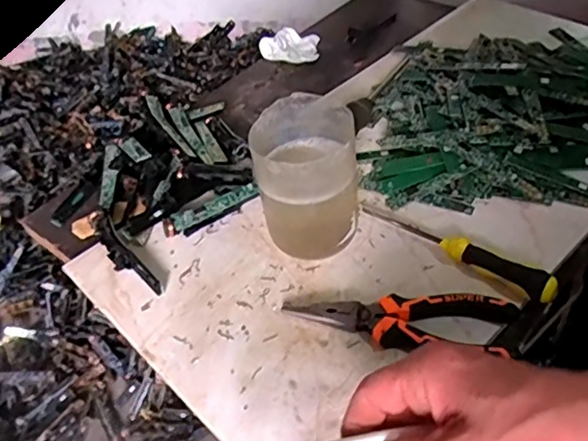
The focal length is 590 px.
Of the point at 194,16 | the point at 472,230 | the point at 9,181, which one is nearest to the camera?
the point at 472,230

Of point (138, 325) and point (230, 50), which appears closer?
point (138, 325)

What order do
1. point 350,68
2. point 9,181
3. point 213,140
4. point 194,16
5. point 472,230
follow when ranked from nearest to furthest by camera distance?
1. point 472,230
2. point 213,140
3. point 350,68
4. point 9,181
5. point 194,16

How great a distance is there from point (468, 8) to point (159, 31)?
34.77 inches

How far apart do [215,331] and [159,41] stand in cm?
108.5

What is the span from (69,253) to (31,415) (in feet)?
1.509

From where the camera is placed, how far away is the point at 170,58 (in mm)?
1350

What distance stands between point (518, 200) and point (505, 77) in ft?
0.425

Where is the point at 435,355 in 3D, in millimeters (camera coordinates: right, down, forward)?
(69, 65, 286)

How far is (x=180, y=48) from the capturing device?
1.368 meters

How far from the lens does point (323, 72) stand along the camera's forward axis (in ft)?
2.183

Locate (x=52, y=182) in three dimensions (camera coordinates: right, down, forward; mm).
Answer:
(-492, -77, 1204)

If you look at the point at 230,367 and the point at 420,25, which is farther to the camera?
the point at 420,25

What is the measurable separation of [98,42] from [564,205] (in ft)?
4.008

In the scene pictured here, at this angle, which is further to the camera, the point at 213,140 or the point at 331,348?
the point at 213,140

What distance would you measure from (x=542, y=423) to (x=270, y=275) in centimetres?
25.0

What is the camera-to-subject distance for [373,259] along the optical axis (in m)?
0.463

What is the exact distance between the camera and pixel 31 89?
1.354 m

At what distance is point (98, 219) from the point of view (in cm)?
49.6

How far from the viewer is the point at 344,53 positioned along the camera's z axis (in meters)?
0.675

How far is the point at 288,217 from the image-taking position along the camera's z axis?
454 millimetres

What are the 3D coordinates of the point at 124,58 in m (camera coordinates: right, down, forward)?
(-0.389, -0.371, 1.356)

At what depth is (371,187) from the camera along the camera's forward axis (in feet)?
1.700
